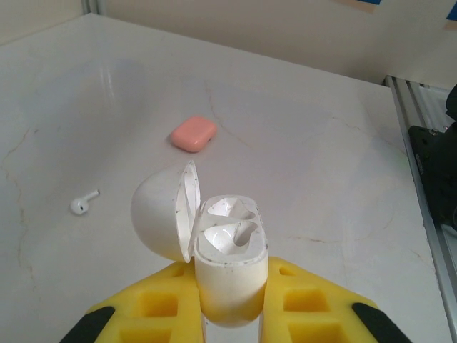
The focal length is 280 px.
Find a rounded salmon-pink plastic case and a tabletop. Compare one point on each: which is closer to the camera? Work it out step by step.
Rounded salmon-pink plastic case: at (193, 133), depth: about 35.3 cm
Tabletop: at (321, 143), depth: about 40.3 cm
Comparison: 35.3 < 40.3
Answer: rounded salmon-pink plastic case
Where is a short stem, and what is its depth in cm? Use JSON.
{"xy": [92, 195], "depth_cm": 28.7}
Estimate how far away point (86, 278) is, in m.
0.23
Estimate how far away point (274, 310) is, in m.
0.06
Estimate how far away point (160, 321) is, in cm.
5.8
